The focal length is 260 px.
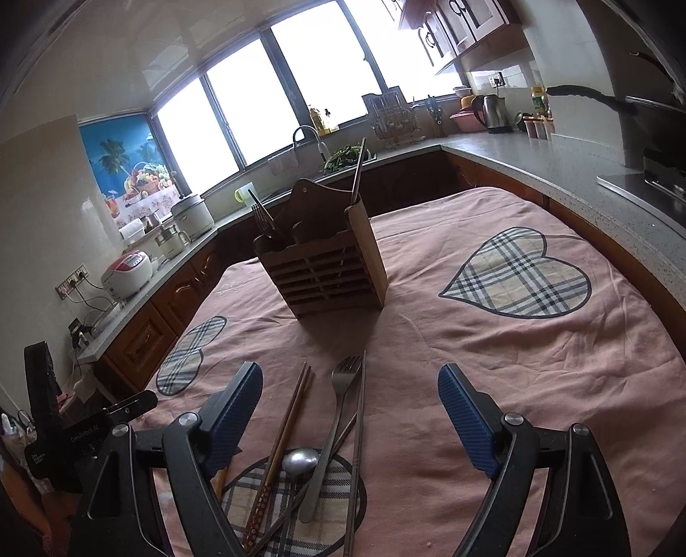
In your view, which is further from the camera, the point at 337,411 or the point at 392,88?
the point at 392,88

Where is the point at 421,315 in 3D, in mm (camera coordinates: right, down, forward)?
(87, 26, 309)

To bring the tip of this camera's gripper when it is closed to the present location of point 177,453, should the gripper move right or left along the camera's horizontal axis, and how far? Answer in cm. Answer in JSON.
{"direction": "left", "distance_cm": 4.9}

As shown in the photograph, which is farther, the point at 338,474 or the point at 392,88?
the point at 392,88

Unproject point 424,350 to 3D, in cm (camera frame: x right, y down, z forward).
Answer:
(7.9, 5.9, 26.4)

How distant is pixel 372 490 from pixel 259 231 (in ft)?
5.136

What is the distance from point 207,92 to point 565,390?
8.955ft

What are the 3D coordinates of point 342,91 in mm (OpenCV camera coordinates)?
(-46, -1555, 1591)

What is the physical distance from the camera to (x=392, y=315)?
0.330 m

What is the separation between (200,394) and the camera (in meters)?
0.324

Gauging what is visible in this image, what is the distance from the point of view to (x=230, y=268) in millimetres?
751

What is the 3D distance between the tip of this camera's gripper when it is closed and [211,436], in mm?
78

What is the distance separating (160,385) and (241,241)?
134.3 centimetres

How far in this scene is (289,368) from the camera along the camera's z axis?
1.040ft

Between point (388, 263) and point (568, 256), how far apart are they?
0.290 meters

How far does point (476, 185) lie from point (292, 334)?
0.859 metres

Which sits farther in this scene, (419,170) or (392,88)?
(392,88)

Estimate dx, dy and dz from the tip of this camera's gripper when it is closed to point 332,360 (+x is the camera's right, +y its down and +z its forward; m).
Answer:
(-0.020, 0.042, 0.172)

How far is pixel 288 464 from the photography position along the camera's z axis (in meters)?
0.202

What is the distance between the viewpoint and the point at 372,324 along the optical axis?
330mm

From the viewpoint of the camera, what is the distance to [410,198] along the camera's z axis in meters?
1.330

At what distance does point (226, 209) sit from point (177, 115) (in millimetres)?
1173

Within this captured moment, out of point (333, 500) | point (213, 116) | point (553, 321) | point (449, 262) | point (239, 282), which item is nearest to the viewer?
point (333, 500)

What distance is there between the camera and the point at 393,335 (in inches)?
11.83

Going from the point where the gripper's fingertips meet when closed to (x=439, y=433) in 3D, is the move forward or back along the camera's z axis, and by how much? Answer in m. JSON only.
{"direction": "forward", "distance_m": 0.052}

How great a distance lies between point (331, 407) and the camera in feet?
0.806

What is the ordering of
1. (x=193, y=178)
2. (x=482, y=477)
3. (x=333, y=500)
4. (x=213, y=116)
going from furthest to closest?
1. (x=193, y=178)
2. (x=213, y=116)
3. (x=333, y=500)
4. (x=482, y=477)
